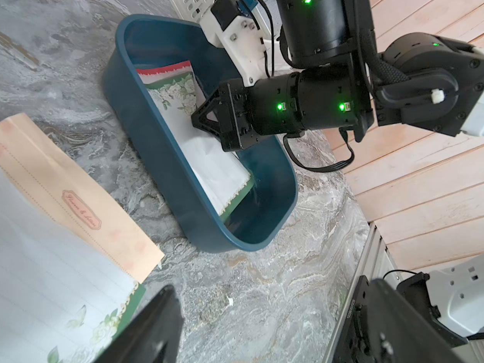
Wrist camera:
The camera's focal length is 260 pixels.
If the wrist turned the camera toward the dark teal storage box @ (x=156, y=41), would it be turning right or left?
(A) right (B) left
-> (B)
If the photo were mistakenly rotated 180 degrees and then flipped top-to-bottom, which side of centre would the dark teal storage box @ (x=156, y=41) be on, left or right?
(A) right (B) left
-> (A)
